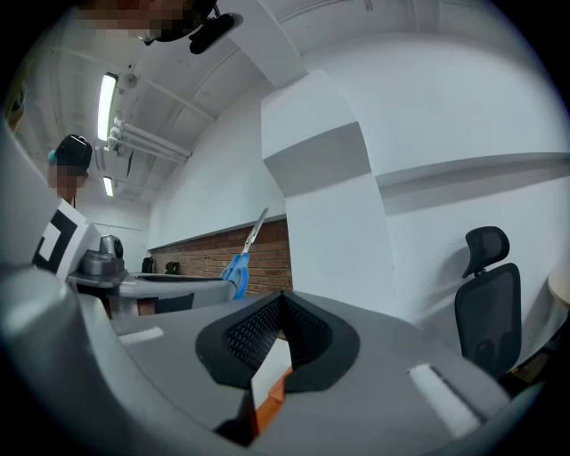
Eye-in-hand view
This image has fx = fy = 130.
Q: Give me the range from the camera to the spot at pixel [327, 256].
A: 52.6 centimetres
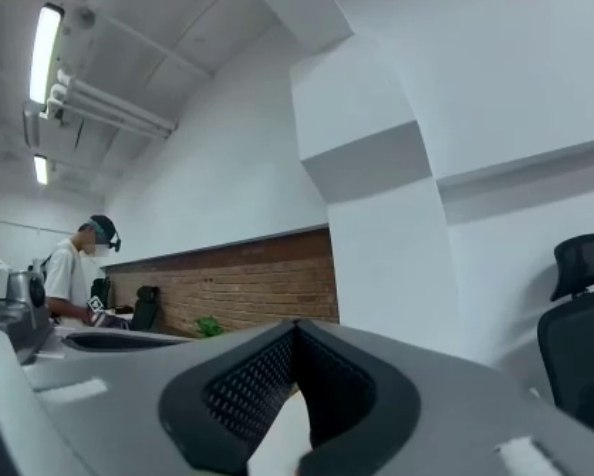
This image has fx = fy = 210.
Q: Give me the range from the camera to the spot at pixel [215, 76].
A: 174.7 centimetres
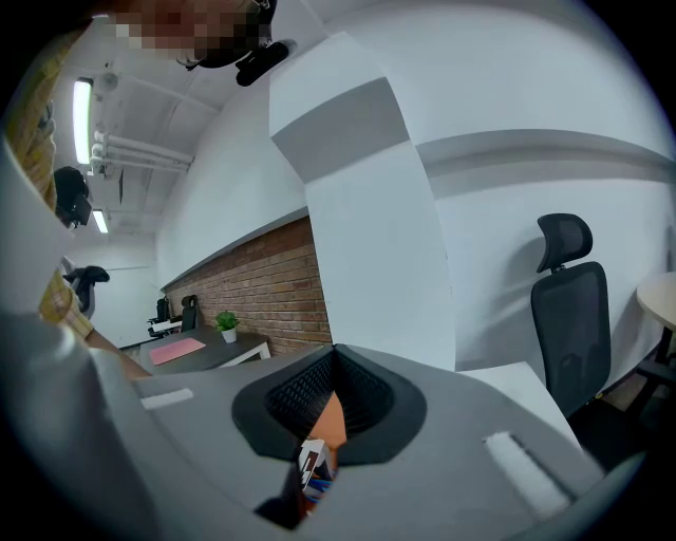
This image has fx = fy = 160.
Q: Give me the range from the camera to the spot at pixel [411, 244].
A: 43.1 centimetres
